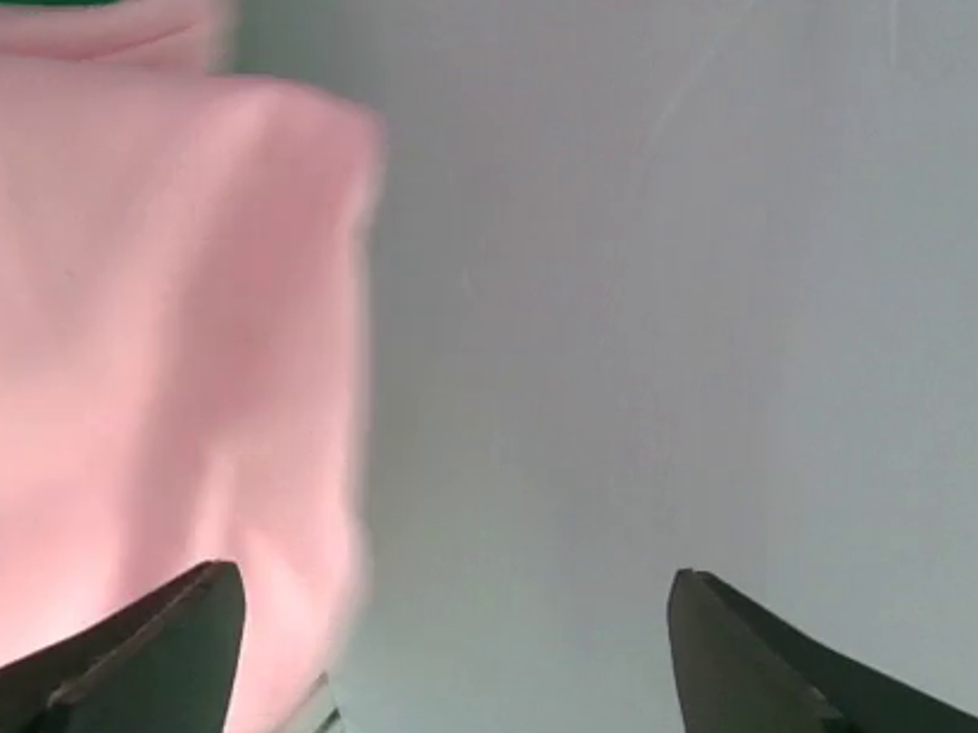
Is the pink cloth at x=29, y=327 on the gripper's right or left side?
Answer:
left
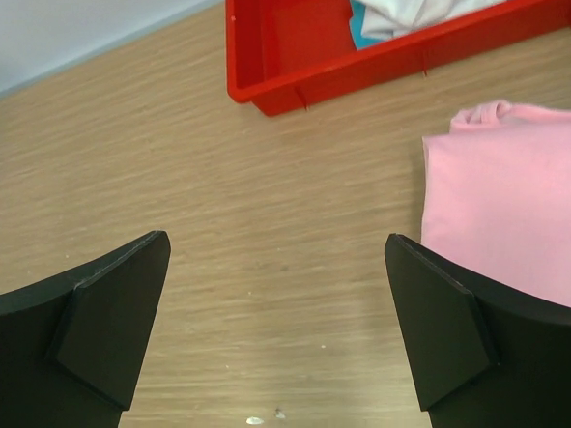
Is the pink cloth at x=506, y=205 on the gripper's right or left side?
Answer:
right
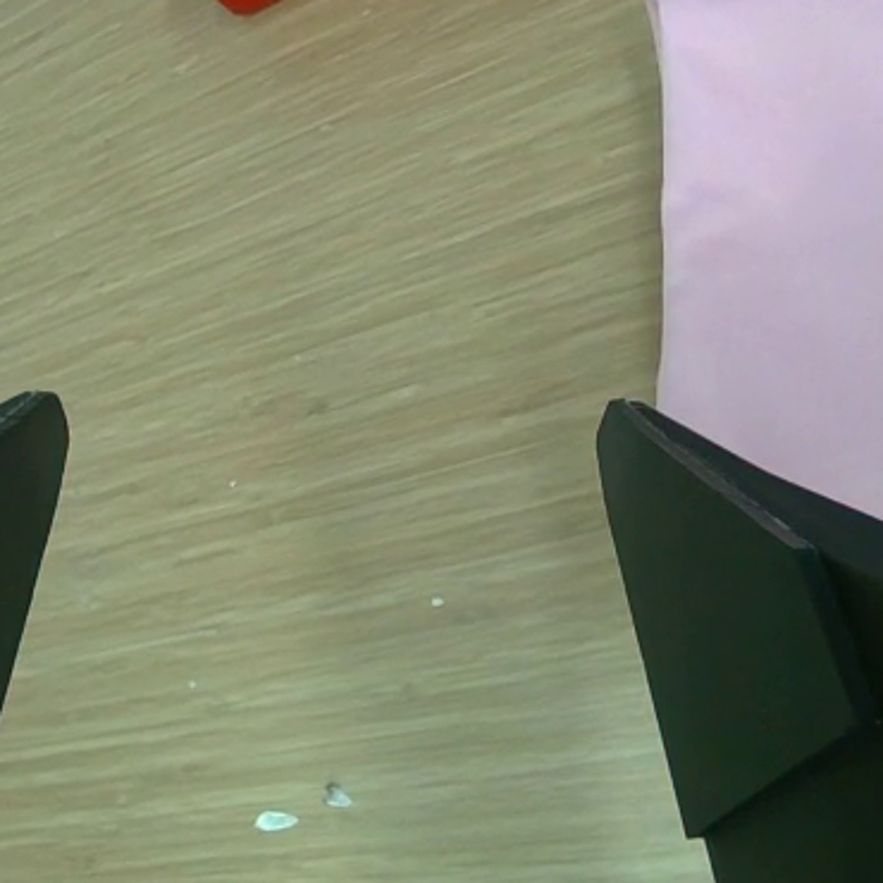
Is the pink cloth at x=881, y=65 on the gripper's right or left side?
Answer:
right
